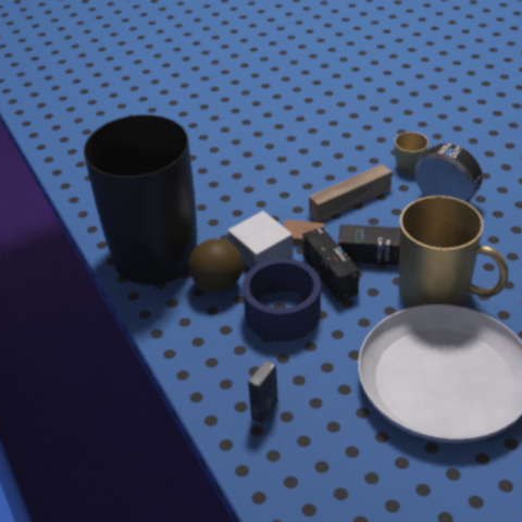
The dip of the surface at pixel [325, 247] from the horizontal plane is 0°.
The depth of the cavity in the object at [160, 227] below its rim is 17.5 cm.
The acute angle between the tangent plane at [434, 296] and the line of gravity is 2°.
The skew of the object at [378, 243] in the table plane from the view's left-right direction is 8°.
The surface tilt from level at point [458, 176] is 89°.
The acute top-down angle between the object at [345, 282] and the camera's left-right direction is 64°.
